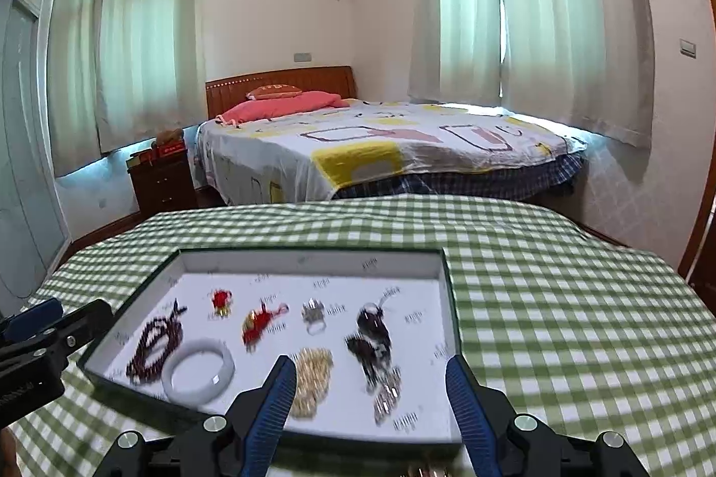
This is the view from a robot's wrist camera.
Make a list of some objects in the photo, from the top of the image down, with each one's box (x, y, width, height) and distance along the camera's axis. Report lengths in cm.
1. bed: [197, 66, 389, 139], 64.6 cm
2. red pillow: [246, 84, 57, 16], 191.8 cm
3. red pillow: [216, 91, 134, 34], 179.6 cm
4. dark wooden nightstand: [128, 149, 70, 70], 174.6 cm
5. white shallow box: [79, 248, 382, 197], 32.0 cm
6. red pendant: [211, 290, 20, 27], 29.5 cm
7. silver ring: [301, 299, 25, 36], 28.4 cm
8. red pendant: [243, 302, 45, 50], 26.6 cm
9. white ring: [162, 339, 73, 68], 20.8 cm
10. beige beaded bracelet: [290, 348, 43, 71], 23.0 cm

